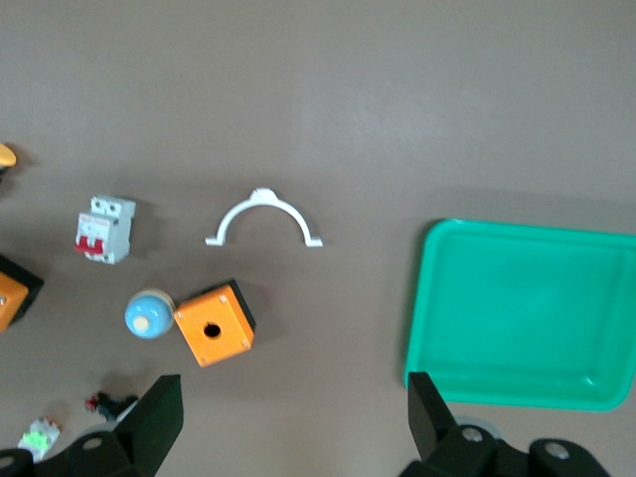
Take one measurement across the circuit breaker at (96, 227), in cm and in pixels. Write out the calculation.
Real size ≈ 6.2 cm
Opposite edges: (77, 225), (129, 233)
Size in the image = √((129 − 77)² + (233 − 225)²) = 53 px
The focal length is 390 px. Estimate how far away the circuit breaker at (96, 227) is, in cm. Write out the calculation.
Distance from the camera = focal length × real size / size in the image = 390 × 6.2 / 53 = 45.6 cm
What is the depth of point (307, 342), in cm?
55.7
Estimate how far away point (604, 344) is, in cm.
56.5
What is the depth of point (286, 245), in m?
0.523
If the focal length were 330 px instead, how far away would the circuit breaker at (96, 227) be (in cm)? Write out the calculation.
Distance from the camera = focal length × real size / size in the image = 330 × 6.2 / 53 = 38.6 cm
